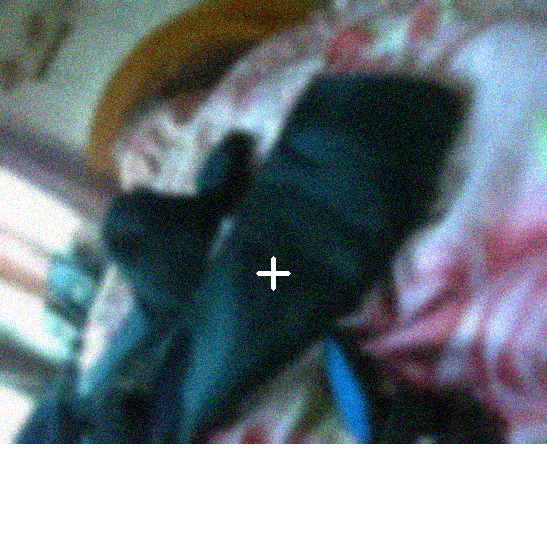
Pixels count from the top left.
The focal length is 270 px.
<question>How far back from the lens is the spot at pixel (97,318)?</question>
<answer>Approx. 64.6 centimeters.</answer>
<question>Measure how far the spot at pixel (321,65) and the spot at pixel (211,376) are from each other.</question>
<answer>Approx. 28.4 centimeters.</answer>
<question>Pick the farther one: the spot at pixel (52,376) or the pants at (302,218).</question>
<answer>The spot at pixel (52,376).</answer>
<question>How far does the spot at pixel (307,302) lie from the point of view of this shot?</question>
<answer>Approx. 12.5 centimeters.</answer>
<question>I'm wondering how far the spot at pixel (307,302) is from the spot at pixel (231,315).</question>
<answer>Approx. 6.4 centimeters.</answer>
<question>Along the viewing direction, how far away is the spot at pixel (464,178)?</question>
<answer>Approx. 8.9 centimeters.</answer>
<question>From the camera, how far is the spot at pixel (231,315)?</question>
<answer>Approx. 16.6 centimeters.</answer>
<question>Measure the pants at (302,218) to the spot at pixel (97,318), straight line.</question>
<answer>Approx. 78.3 centimeters.</answer>
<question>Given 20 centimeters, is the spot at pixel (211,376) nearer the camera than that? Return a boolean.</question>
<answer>True</answer>
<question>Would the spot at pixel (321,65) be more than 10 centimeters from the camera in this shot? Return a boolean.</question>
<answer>True</answer>
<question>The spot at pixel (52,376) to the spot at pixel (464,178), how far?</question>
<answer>Approx. 408.8 centimeters.</answer>
